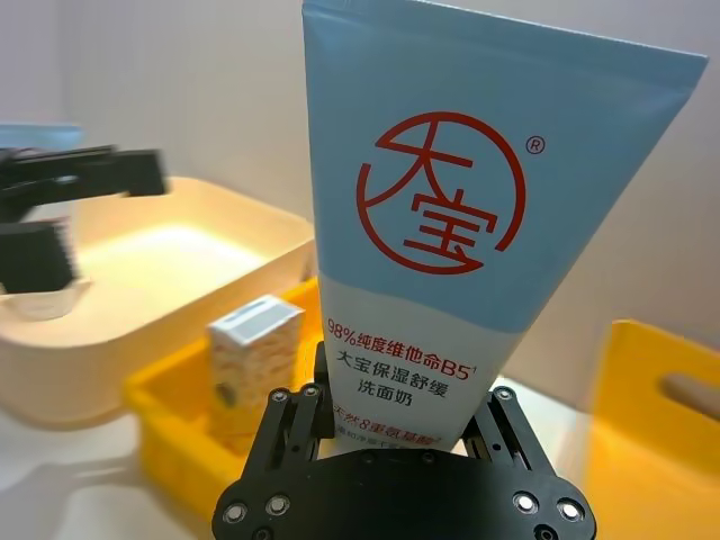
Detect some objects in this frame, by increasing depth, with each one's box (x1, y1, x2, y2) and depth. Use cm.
- small cardboard box: [209, 296, 304, 454]; 28.6 cm
- yellow plastic basket: [124, 279, 322, 522]; 30.3 cm
- yellow cutting board: [584, 321, 720, 540]; 41.2 cm
- beige plastic basin: [0, 178, 314, 428]; 53.5 cm

